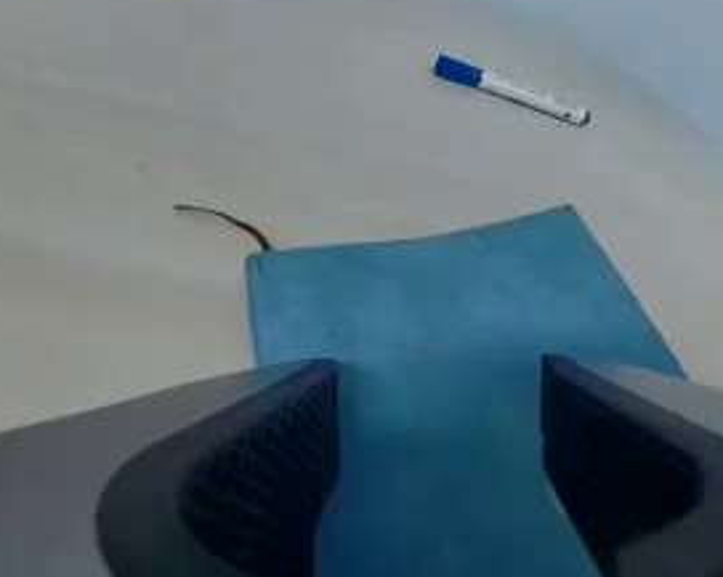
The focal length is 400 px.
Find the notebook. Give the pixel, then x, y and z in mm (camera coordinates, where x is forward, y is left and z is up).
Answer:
[450,315], at (152, -33, -11)

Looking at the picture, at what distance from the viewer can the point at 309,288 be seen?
152mm

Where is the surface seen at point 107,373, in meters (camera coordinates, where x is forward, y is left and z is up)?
(0.125, 0.079, -0.030)

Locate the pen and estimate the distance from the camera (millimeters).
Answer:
(514, 94), 285 millimeters

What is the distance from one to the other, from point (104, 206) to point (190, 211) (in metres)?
0.035

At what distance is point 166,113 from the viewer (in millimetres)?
195

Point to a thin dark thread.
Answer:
[216, 216]

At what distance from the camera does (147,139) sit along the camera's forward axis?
0.595ft

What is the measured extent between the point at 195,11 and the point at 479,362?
0.322m

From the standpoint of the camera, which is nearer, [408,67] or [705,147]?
[408,67]

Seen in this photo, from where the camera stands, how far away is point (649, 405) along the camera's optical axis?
0.077 m

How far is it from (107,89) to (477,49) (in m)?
0.334

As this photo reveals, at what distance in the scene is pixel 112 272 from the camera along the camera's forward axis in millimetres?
143

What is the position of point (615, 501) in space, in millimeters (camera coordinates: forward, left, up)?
(83, -56, -54)

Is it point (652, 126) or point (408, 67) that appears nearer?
point (408, 67)

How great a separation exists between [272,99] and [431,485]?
20.9cm

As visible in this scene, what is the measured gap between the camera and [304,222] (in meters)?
0.174

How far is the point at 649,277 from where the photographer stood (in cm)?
19.9

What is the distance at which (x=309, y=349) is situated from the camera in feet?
0.496

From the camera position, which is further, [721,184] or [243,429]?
[721,184]
